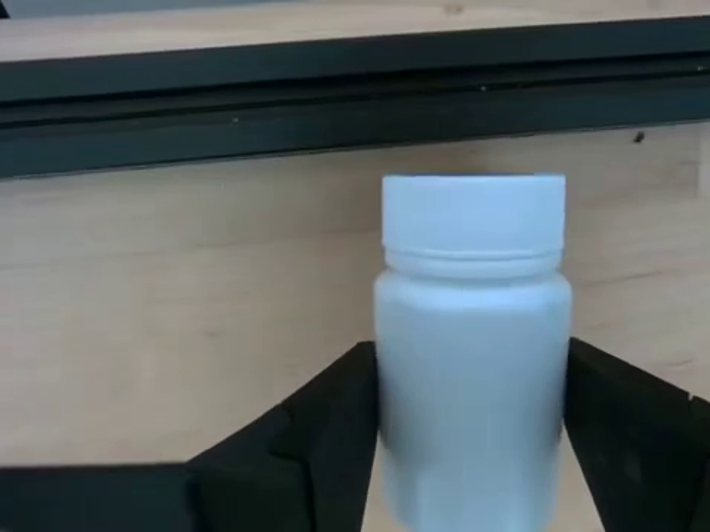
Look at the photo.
**Question:** Is the bottle situated within 50 mm of the tips of the gripper's fingers, straight-line? Format: JSON
**Answer:** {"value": true}

**Question:** Is the direct distance between the round cap located at (456,216) and the gripper's fingertips over 17 mm? Format: JSON
**Answer:** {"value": true}

